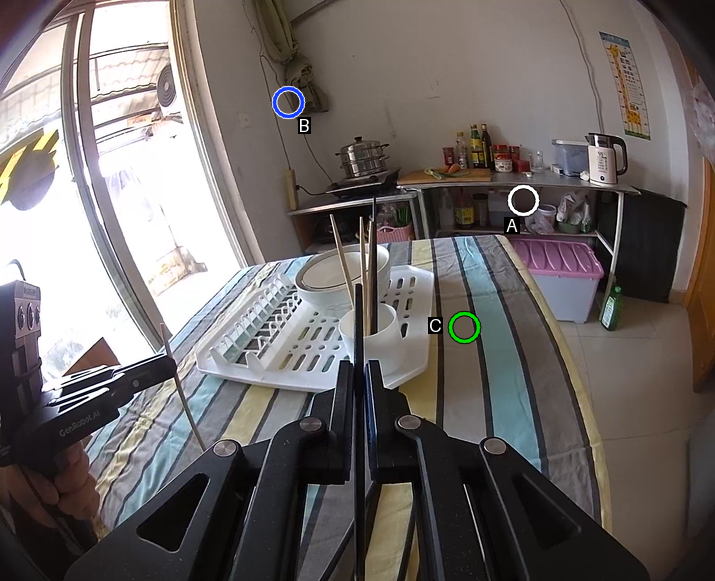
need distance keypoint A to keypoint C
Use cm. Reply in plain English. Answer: roughly 135.9 cm
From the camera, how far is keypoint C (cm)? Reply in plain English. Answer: Keypoint C sits about 35.4 cm away.
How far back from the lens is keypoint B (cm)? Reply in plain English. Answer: Depth: 132.7 cm.
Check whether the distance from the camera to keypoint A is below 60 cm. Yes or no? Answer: no
